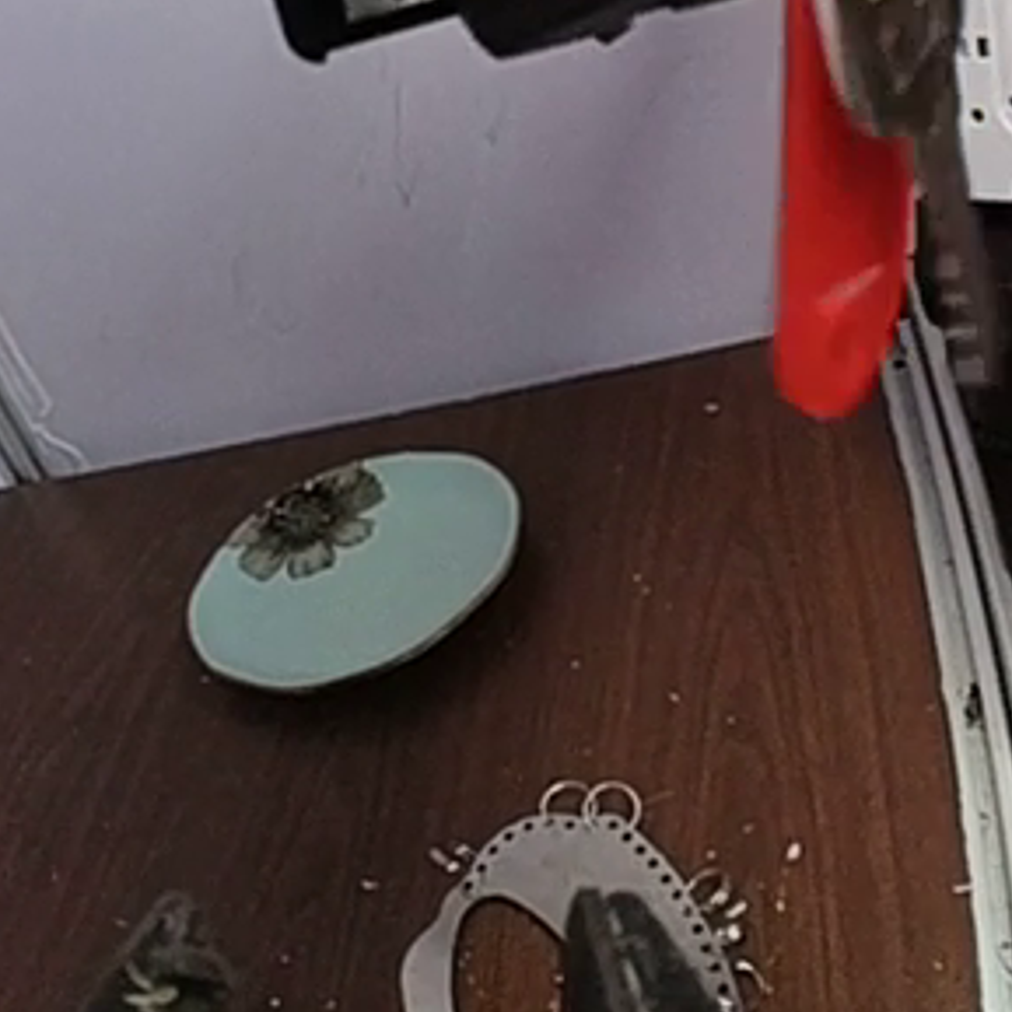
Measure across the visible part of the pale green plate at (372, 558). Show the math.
Physical size ~ 19.7 cm
Edge pixels: (191, 626), (520, 516)
Apparent size = sqrt((520 - 191)**2 + (626 - 516)**2) = 347 px
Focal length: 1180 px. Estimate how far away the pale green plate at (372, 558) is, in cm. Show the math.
Depth = focal length * physical size / apparent size = 1180 * 19.7 / 347 = 67.0 cm
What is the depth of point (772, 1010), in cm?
35.0
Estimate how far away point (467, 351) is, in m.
0.848
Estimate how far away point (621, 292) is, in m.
0.791
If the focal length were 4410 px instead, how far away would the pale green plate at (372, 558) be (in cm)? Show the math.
Depth = focal length * physical size / apparent size = 4410 * 19.7 / 347 = 250.4 cm
